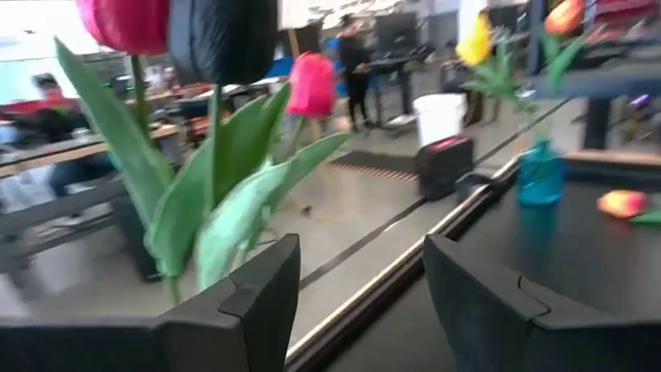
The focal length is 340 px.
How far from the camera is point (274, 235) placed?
2411mm

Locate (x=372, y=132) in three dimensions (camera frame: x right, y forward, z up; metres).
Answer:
(0.542, 4.681, 0.786)

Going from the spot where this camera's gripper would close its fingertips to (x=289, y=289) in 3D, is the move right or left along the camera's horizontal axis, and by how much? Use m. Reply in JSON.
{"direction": "left", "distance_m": 0.021}

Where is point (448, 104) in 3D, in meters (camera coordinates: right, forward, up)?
(1.018, 2.949, 0.744)

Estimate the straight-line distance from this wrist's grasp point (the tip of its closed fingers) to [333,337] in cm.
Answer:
28.2

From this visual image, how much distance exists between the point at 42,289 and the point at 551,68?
292.4 centimetres

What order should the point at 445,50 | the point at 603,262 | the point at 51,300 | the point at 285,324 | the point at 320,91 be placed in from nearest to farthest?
the point at 285,324
the point at 320,91
the point at 603,262
the point at 51,300
the point at 445,50

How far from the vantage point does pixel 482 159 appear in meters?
3.142

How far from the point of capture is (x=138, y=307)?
6.086 ft

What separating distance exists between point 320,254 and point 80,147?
5.479 ft

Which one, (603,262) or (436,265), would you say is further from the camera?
(603,262)

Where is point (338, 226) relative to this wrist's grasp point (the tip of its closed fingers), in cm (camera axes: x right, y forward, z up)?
(2.3, 227.2, -24.8)

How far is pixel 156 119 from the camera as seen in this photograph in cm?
269.9

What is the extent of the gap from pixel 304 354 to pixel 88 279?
8.217 feet

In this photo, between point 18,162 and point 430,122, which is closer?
point 18,162

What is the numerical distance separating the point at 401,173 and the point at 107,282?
2.449m

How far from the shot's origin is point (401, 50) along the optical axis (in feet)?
12.859

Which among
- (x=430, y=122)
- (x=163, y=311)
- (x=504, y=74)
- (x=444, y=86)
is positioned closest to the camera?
(x=504, y=74)

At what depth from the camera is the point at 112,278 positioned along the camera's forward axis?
217.8 centimetres

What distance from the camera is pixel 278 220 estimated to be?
8.582 ft

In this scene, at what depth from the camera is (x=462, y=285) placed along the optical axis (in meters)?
0.081

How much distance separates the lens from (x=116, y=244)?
2644 millimetres

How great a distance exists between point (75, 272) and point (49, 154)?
0.845 meters

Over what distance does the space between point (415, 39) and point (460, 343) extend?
4335 millimetres

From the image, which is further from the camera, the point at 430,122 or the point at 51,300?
the point at 430,122

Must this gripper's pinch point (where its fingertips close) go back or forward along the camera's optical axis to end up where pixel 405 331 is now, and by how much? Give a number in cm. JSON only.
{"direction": "forward", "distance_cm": 25.5}

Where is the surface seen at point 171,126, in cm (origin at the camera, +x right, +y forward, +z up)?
(-118.8, 244.8, 46.0)
